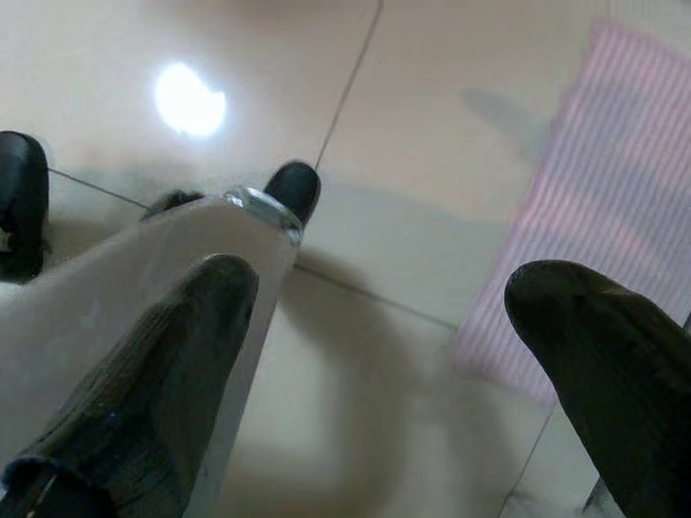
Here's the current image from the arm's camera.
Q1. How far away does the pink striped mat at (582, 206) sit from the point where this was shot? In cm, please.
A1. 58.4 cm

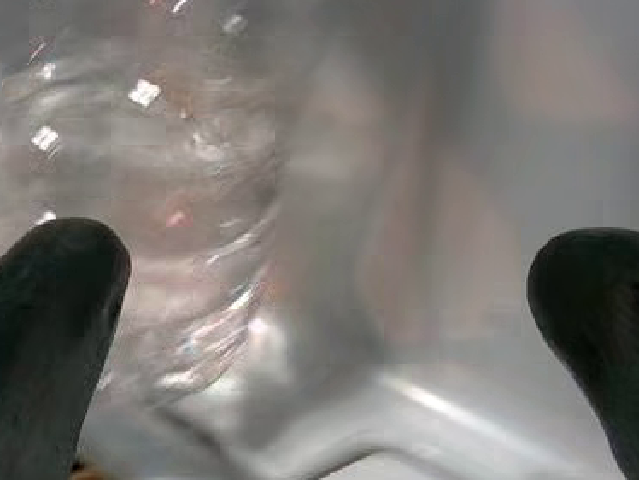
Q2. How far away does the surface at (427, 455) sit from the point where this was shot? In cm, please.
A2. 17.5 cm

